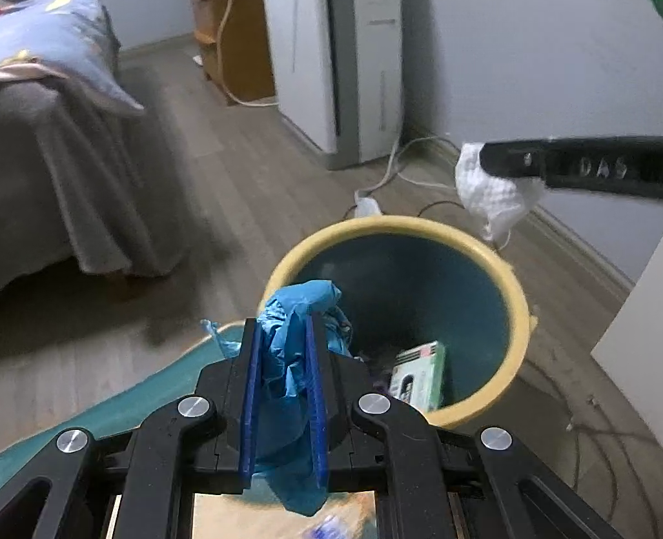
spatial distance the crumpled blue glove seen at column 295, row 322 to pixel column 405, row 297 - 41 cm
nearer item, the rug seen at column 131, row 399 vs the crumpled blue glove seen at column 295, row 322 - The crumpled blue glove
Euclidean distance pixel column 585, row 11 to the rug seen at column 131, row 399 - 84 cm
